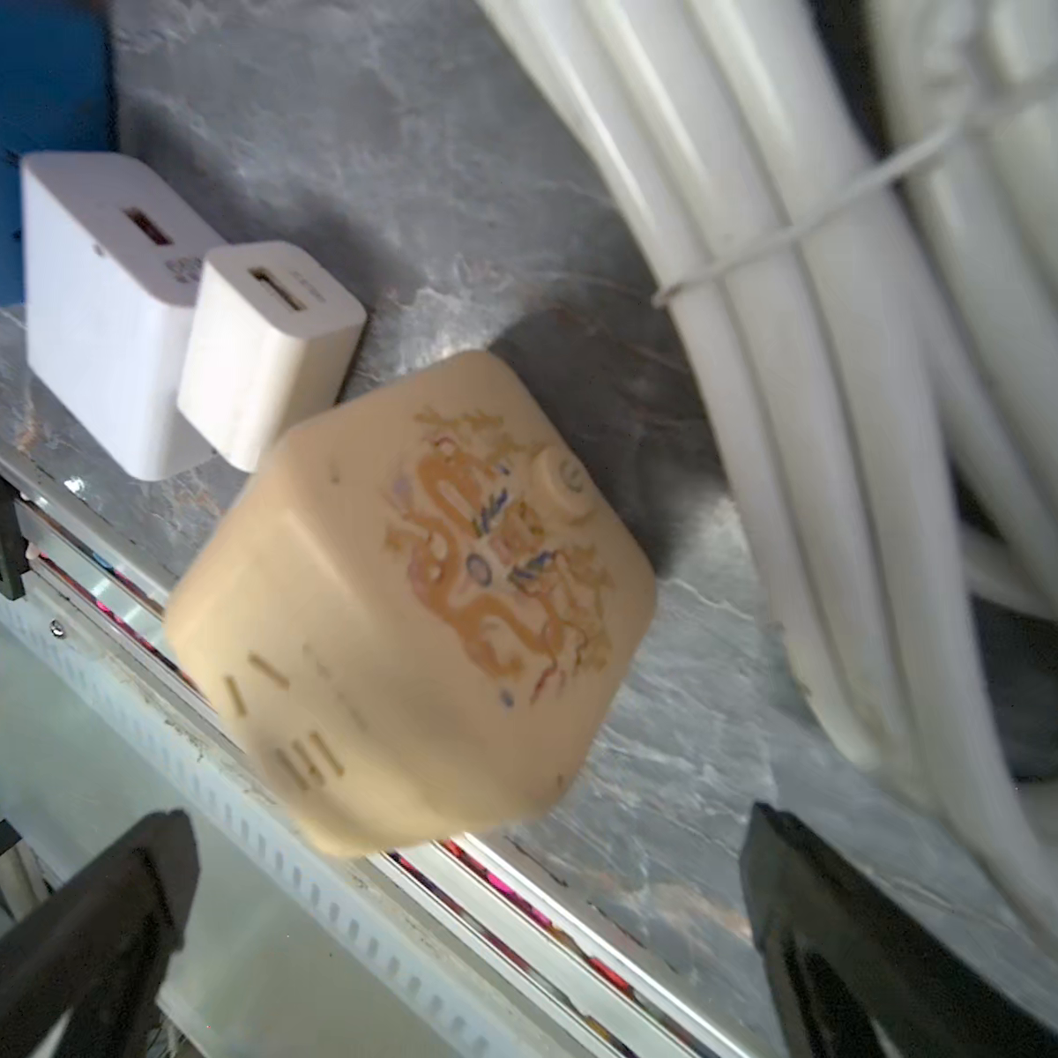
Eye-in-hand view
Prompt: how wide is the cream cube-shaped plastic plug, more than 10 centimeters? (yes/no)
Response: No

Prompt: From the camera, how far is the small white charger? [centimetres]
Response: 11 centimeters

